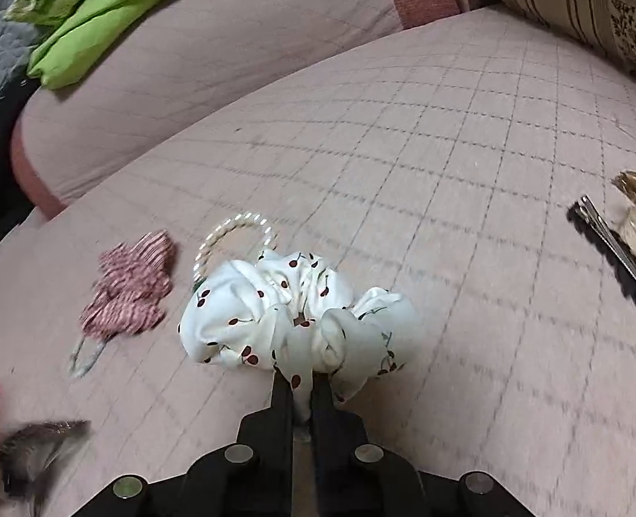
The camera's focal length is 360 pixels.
How far back from the lens is the point at (291, 276), in centimetres? Just the number.
14
How far away does the point at (571, 255) sit from the point where this was shot, in centimetres? Just the number.
14
At what distance from the camera does the point at (354, 174) appear, in centimetres? Just the number.
24
What's the straight distance from the point at (73, 329) over to the point at (489, 238), in centimetres? Just the number.
34
How far back from the lens is the point at (179, 268), in centimetres? Just the number.
25
